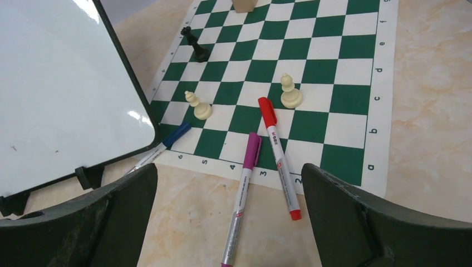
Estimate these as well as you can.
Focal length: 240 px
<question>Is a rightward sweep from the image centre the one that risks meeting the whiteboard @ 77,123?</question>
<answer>no</answer>
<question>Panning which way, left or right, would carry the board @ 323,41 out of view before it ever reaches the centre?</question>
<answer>left</answer>
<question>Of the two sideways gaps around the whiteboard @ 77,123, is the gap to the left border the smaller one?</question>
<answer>yes</answer>
